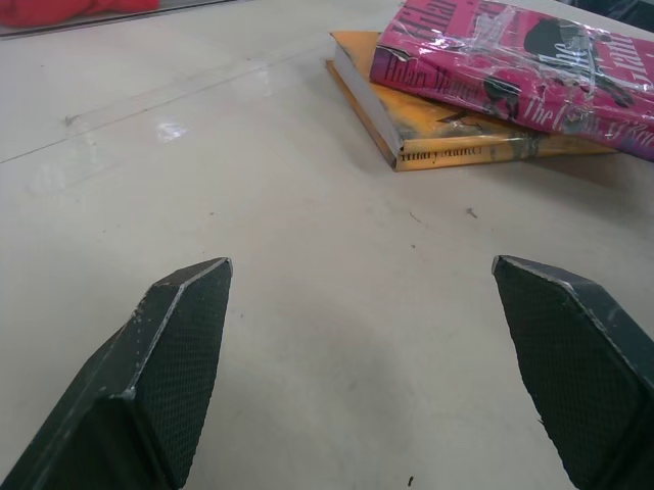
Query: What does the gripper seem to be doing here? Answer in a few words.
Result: Possibly getting ready to handle books
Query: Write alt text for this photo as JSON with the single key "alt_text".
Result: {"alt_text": "Two black gripper fingers, spread apart above a pale tabletop, with a pink book resting on a yellow-orange book at the upper right."}
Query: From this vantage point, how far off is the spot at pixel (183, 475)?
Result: around 0.067 m
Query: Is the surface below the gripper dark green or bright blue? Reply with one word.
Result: Off-white
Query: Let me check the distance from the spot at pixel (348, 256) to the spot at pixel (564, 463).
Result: around 0.131 m
